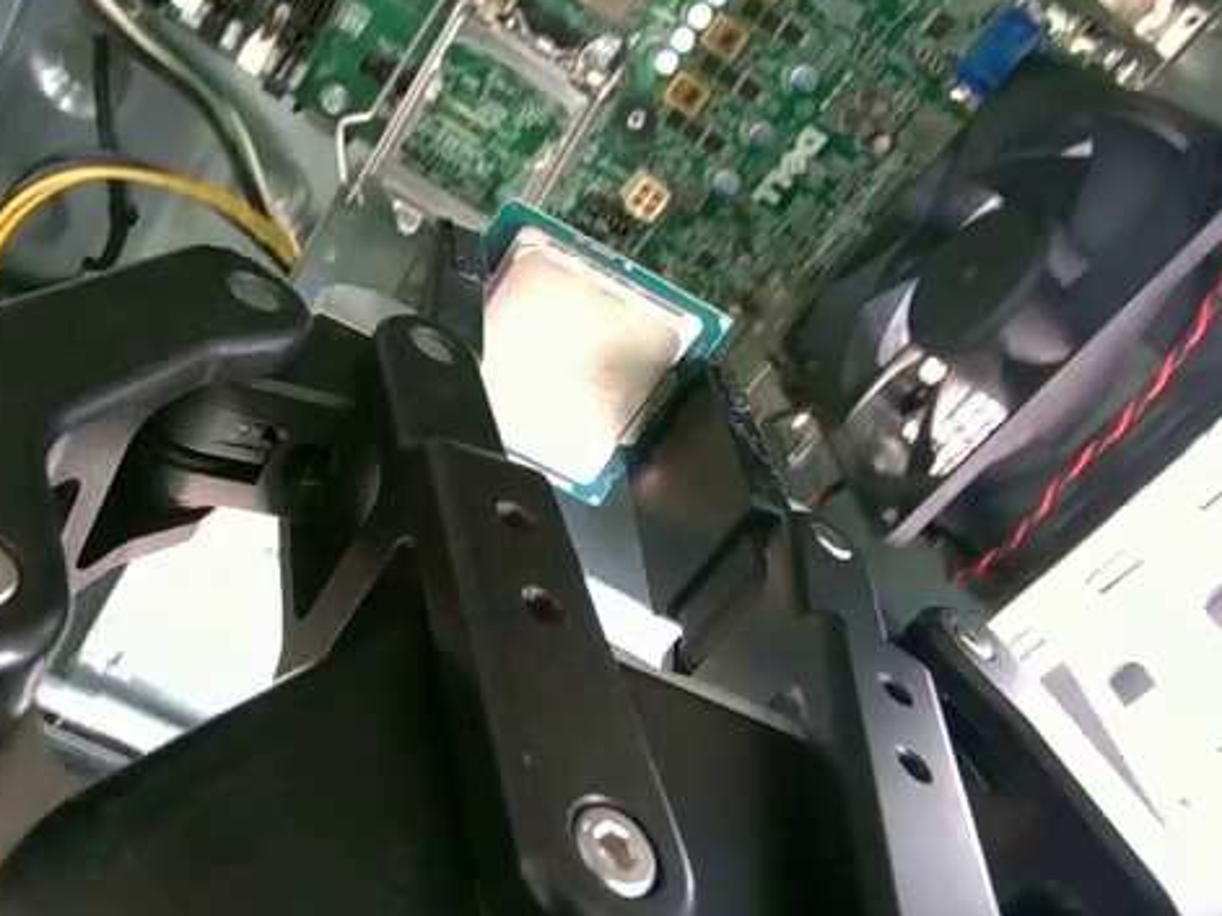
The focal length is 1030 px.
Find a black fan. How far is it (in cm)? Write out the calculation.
Position in the image: (1046, 227)
Opposite edges: (849, 477), (1179, 115)
Apparent size = √((1179 - 849)² + (477 - 115)²) = 490 px
Physical size ≈ 9.3 cm
Distance = focal length × physical size / apparent size = 1030 × 9.3 / 490 = 19.5 cm
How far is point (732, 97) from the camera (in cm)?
29.6
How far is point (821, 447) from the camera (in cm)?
29.1
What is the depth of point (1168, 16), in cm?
25.6
